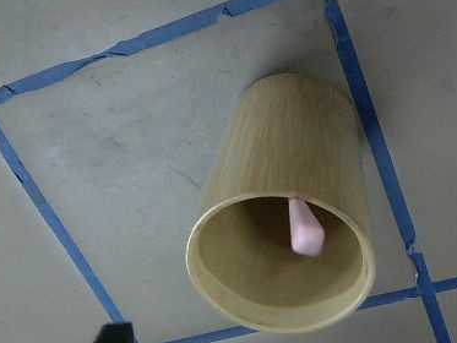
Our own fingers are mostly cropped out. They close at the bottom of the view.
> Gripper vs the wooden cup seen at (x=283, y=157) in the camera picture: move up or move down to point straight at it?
Up
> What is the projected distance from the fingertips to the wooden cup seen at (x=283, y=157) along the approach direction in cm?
9.9cm
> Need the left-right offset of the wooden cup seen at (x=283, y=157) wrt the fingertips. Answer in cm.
0.3cm left
